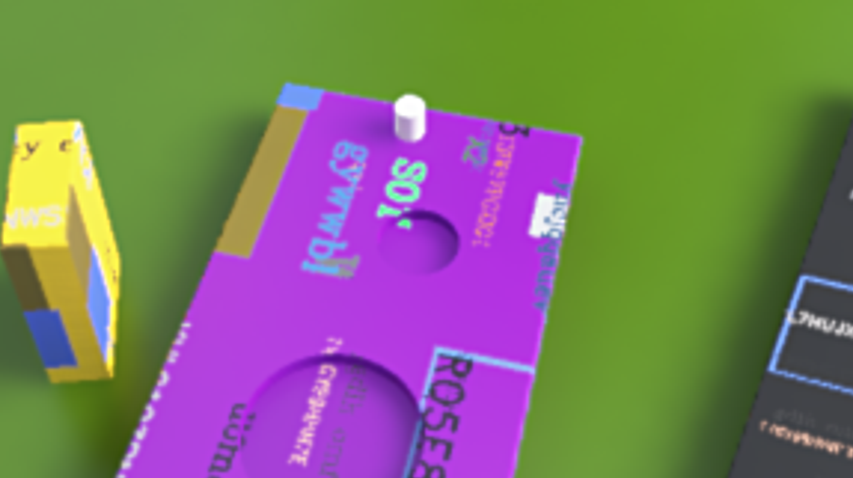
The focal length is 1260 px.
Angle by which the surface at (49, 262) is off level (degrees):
90
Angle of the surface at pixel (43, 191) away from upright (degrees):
90
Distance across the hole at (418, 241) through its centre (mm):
20
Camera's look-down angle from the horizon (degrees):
52
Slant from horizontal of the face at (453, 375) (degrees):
0
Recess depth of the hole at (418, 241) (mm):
4
